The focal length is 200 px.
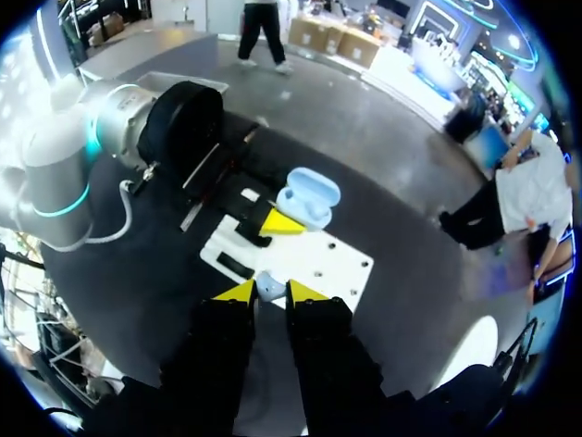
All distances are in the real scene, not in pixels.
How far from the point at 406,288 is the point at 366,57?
2.878 m

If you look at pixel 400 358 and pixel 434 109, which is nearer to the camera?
pixel 400 358

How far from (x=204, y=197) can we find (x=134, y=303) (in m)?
0.295

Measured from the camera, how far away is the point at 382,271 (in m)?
0.375

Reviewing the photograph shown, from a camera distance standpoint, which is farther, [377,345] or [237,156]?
[377,345]

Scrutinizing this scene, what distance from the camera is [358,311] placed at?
0.337 m

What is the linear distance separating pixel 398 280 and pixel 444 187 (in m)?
1.862

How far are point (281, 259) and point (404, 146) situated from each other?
189.9 cm

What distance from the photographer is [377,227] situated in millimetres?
408

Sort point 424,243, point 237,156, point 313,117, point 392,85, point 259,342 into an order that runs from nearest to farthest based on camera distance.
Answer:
point 237,156 → point 259,342 → point 424,243 → point 313,117 → point 392,85

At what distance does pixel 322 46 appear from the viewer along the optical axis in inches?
75.90

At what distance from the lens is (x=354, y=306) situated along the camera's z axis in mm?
333

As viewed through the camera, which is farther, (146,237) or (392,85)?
(392,85)

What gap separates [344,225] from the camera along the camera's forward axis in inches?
15.44

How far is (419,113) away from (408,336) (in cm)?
275.3

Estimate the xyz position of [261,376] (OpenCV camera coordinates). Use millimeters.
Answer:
(-47, 282, 262)

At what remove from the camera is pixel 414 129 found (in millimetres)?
1806

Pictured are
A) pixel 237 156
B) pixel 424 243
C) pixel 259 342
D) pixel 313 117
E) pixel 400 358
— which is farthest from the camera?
pixel 313 117

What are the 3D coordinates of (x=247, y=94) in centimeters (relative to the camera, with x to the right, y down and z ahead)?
(-38.9, -114.1, 151.9)

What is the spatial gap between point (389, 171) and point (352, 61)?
74.56 inches

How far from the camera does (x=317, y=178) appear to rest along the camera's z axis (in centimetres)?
16.1

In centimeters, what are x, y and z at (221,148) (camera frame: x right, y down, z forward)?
(-6.6, -6.7, 17.0)

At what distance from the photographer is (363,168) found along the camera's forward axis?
1405 millimetres
